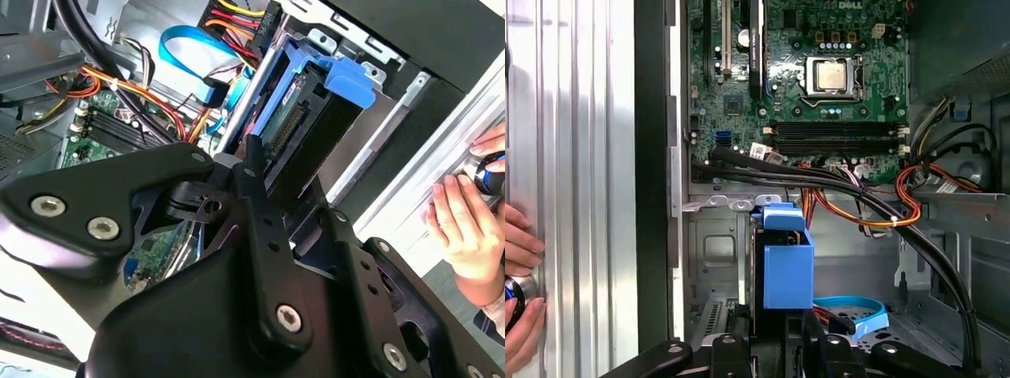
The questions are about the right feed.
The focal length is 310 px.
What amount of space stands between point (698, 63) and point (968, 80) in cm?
26.8

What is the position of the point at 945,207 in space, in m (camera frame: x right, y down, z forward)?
(0.174, 0.014, 0.287)

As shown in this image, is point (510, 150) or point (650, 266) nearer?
point (650, 266)

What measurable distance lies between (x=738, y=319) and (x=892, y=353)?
6.1cm

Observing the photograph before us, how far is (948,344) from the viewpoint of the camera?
27.9 cm

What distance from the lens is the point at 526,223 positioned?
0.349m

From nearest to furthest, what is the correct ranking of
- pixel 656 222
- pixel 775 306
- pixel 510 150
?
pixel 775 306
pixel 656 222
pixel 510 150

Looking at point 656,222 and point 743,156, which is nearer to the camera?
point 656,222

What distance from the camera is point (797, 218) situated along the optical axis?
130 mm

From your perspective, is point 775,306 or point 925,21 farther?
point 925,21

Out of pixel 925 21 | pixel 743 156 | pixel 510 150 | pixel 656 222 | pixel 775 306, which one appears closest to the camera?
pixel 775 306

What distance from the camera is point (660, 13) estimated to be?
189mm

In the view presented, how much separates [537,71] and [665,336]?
1.133 feet

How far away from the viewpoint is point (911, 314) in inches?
13.61

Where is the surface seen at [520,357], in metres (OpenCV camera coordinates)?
(-0.251, 0.174, 0.327)

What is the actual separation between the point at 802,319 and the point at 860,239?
10.28 inches

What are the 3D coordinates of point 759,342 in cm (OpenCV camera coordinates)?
(0.1, 6.2, 13.0)

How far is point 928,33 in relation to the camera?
0.322 m

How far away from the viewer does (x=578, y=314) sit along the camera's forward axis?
1.180 feet

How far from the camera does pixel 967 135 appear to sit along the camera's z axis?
36.1 centimetres

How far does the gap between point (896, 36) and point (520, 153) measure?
0.450 metres

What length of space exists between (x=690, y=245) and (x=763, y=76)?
199mm

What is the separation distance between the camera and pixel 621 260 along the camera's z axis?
35.9 cm
